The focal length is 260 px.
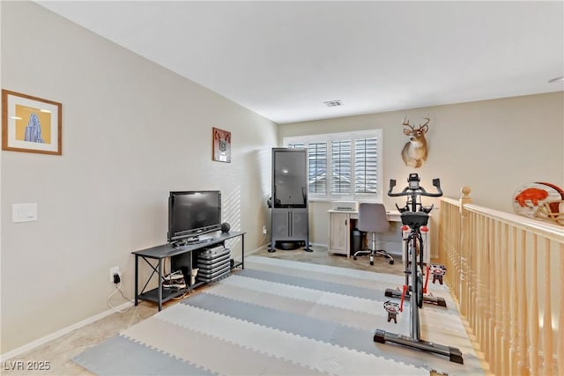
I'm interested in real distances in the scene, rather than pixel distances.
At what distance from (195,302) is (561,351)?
2576 millimetres

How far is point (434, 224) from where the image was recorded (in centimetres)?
425

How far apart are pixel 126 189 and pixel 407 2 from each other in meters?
2.86

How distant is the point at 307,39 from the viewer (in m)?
2.33

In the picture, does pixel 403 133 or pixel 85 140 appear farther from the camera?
pixel 403 133

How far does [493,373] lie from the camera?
158 cm

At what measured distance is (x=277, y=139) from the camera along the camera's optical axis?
5543 mm

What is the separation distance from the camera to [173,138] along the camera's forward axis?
3.05 meters

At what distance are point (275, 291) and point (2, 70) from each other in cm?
290

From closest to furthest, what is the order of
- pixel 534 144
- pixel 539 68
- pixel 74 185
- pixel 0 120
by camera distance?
1. pixel 0 120
2. pixel 74 185
3. pixel 539 68
4. pixel 534 144

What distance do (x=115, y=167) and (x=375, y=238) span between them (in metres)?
4.05

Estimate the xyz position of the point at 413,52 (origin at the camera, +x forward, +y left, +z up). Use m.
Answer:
(2.54, -1.30, 1.34)

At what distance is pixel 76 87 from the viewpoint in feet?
7.04

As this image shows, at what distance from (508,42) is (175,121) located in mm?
3453

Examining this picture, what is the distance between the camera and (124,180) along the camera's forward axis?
251 centimetres

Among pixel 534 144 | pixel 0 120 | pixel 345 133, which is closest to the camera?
pixel 0 120

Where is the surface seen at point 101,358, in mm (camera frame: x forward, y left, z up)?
(1747, 1219, -1157)

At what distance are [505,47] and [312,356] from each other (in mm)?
3181

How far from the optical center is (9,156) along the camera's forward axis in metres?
1.77

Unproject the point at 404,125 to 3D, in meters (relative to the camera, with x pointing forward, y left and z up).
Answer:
(4.41, -2.08, 1.07)

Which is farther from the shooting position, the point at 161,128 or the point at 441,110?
the point at 441,110

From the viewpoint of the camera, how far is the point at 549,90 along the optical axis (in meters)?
3.52

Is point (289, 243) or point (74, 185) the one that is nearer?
point (74, 185)
